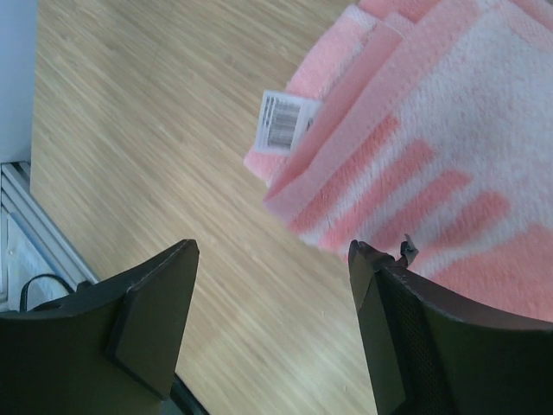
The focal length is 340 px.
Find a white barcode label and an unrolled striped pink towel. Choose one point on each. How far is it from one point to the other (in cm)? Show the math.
White barcode label: pixel (287, 116), depth ≈ 16.9 cm
Unrolled striped pink towel: pixel (436, 155), depth ≈ 13.8 cm
Offset across the image ≈ 6.5 cm
Depth offset = 16.9 − 13.8 = 3.1 cm
Total distance = √(offset across the image² + depth offset²) = √(6.5² + 3.1²) = 7.2 cm
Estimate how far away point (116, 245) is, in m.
0.340
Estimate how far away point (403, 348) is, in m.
0.087
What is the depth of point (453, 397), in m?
0.067
